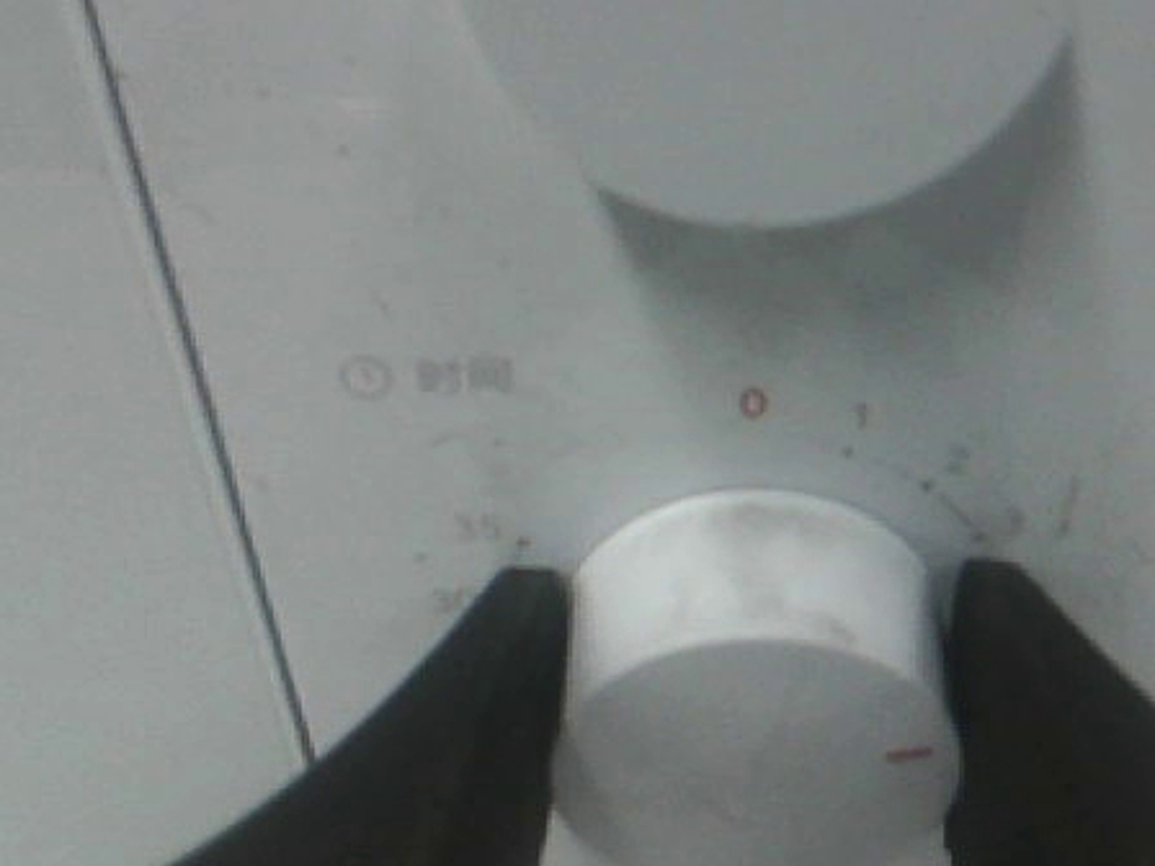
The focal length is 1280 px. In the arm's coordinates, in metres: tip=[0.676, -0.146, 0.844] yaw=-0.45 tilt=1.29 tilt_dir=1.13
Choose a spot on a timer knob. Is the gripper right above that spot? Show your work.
Timer knob: pixel (748, 684)
Where the gripper would land: (745, 656)
Offset right in the image ≈ 0.001 m
Offset up in the image ≈ -0.011 m
Image right, in the arm's axes = (cos(yaw), sin(yaw)) = (cos(-0.45), sin(-0.45)) = (0.900, -0.435)
Image up, in the arm's axes = (-sin(yaw), cos(yaw)) = (0.435, 0.900)
Move = offset right * image right + offset up * image up = 0.001 * (0.900, -0.435) + (-0.011) * (0.435, 0.900) = (-0.004, -0.010) m
Target = tip + move = (0.676, -0.146) + (-0.004, -0.010) = (0.672, -0.156) m
Distance to move = sqrt((-0.004)^2 + (-0.010)^2) = 0.011 m
Lined up (within 0.02 m)? 0.011 < 0.02, so yes
